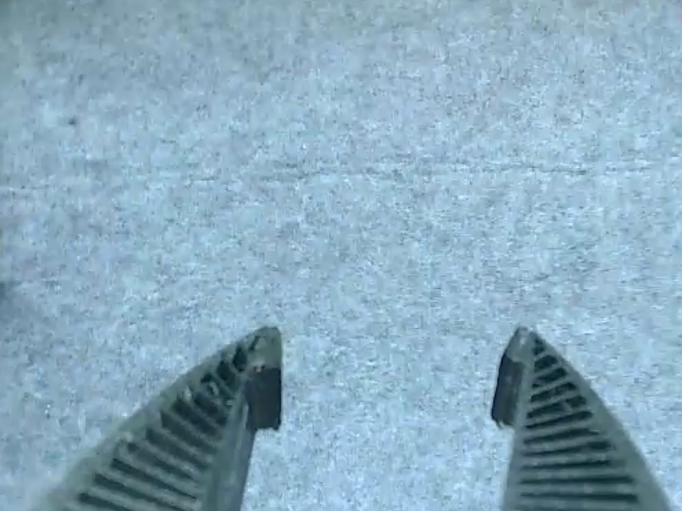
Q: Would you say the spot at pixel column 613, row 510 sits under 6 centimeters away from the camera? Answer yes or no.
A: no
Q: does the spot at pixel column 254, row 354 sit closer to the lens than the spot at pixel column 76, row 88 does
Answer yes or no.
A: yes
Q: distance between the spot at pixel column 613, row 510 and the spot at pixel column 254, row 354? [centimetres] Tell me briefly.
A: 6.2 centimeters or so.
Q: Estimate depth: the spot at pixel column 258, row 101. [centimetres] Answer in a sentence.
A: The camera is 29.5 centimeters from the spot at pixel column 258, row 101.
